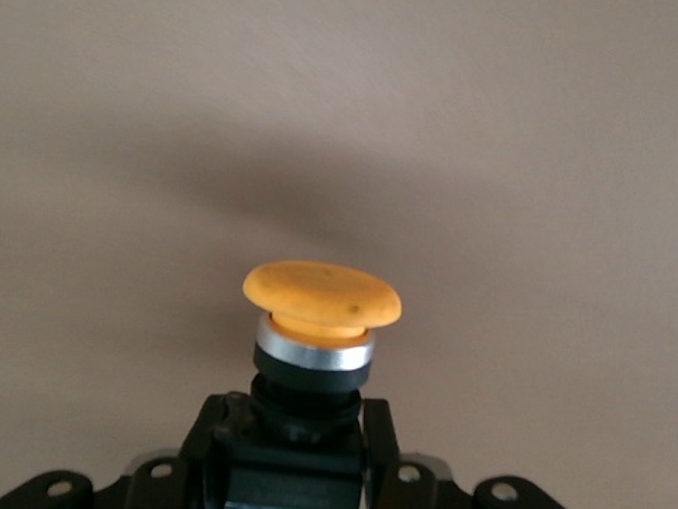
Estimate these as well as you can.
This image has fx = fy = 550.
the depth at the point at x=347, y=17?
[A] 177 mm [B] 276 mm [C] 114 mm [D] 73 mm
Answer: B
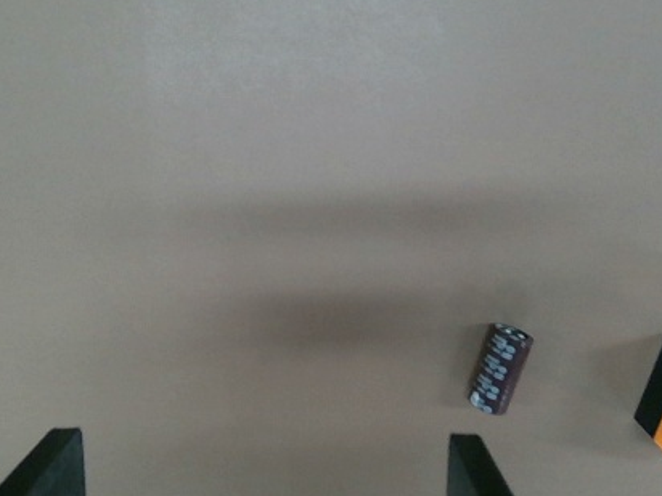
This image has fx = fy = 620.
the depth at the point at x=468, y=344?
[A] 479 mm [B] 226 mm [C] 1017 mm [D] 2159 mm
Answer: A
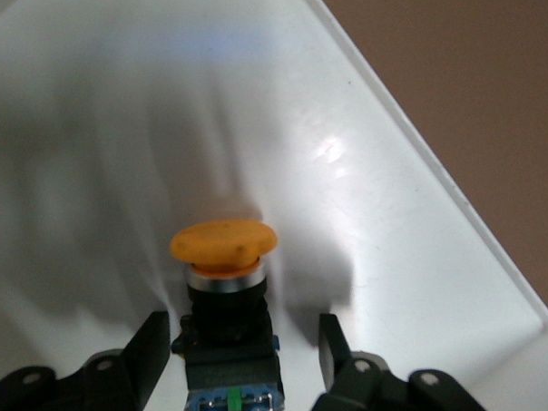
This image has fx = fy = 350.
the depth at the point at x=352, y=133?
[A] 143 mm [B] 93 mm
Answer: A
